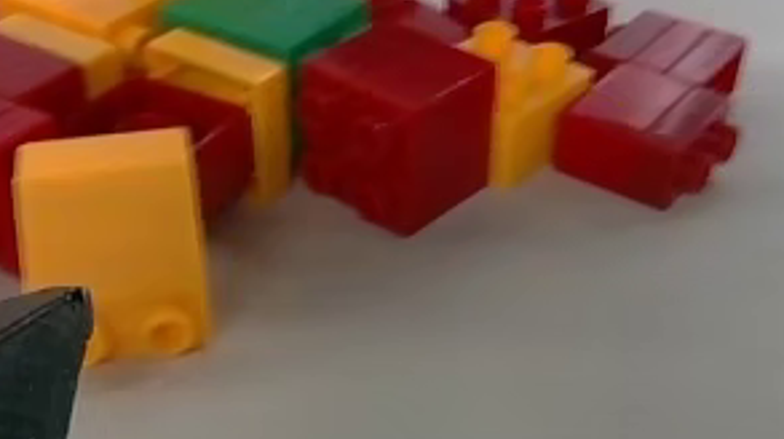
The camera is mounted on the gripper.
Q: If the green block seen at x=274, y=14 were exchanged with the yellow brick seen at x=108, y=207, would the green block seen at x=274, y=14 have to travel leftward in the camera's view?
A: Yes
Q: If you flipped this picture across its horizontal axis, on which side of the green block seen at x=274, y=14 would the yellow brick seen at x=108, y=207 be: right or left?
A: Left
